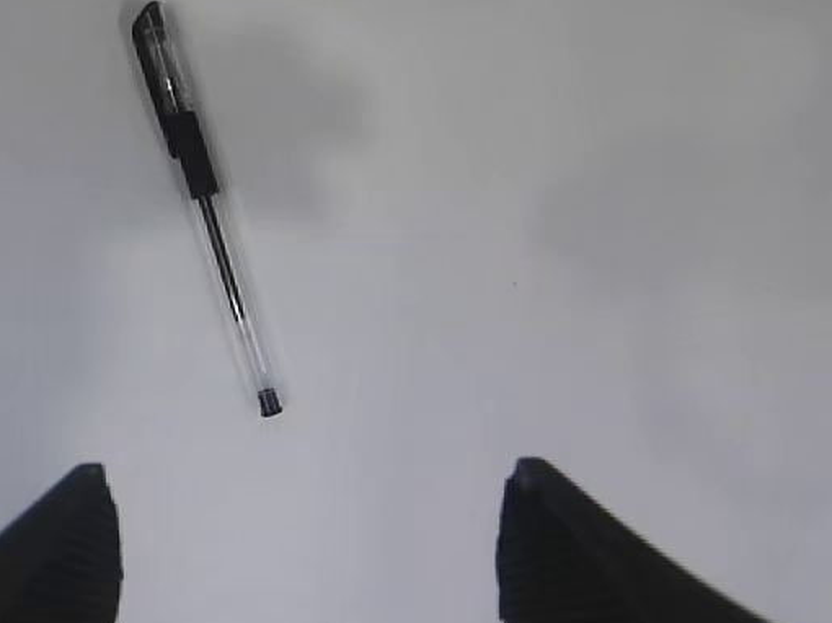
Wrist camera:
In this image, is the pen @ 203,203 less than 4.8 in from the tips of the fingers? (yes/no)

no

